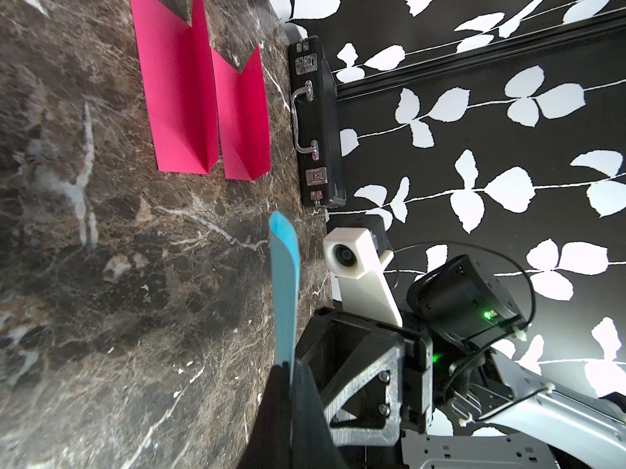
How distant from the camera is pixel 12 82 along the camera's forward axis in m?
0.098

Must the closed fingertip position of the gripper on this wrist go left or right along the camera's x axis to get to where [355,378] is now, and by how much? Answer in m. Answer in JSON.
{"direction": "right", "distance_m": 0.030}

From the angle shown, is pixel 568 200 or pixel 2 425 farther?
pixel 568 200

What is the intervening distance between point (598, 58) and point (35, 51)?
0.993 meters

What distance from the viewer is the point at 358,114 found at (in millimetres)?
783

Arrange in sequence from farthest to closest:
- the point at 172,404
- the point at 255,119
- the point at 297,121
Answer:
the point at 297,121 → the point at 255,119 → the point at 172,404

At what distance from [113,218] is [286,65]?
45.0 centimetres

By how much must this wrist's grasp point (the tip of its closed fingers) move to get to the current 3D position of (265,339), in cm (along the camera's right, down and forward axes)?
(-5.1, 6.7, 21.5)

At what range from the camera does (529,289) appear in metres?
0.691

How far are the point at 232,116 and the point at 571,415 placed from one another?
43.6cm

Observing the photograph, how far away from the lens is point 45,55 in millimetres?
109

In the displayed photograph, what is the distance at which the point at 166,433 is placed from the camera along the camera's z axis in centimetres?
16.3

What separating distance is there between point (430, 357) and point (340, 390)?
0.259 ft

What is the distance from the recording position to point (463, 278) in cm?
22.4

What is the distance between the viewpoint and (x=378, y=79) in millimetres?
743

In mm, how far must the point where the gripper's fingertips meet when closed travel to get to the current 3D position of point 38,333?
109

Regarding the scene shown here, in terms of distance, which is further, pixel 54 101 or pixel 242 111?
pixel 242 111

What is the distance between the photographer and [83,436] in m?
0.117

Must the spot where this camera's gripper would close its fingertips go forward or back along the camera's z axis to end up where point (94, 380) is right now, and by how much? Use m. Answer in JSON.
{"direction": "forward", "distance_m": 0.026}

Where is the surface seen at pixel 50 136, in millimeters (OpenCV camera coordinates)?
(-120, -42, 110)

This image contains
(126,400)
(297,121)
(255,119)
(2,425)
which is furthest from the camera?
(297,121)

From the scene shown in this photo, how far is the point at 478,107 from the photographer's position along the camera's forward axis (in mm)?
707

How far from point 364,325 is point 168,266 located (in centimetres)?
14.6

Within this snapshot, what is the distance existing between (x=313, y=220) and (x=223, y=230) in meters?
0.361

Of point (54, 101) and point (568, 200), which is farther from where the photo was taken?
point (568, 200)

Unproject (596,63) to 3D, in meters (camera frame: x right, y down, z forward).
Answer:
(0.649, -0.370, 0.647)

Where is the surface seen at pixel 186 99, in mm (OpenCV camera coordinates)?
(-101, -101, 200)
